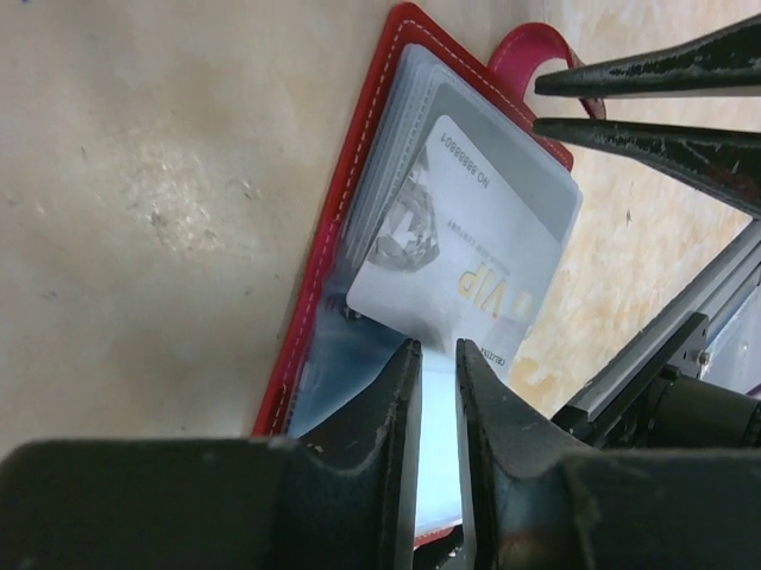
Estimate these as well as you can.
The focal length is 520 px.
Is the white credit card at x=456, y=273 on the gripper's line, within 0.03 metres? Yes
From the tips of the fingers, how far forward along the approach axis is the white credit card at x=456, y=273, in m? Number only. 0.018
